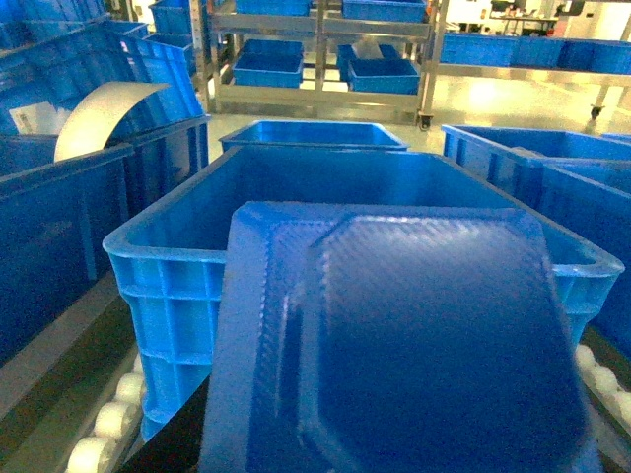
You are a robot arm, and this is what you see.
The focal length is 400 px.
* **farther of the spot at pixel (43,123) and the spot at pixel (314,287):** spot at pixel (43,123)
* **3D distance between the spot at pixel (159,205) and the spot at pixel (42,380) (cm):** 18.0
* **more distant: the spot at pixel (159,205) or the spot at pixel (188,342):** spot at pixel (159,205)
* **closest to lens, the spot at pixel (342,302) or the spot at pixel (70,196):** spot at pixel (342,302)
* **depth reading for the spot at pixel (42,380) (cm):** 33.2
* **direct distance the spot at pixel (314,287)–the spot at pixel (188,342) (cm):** 20.9
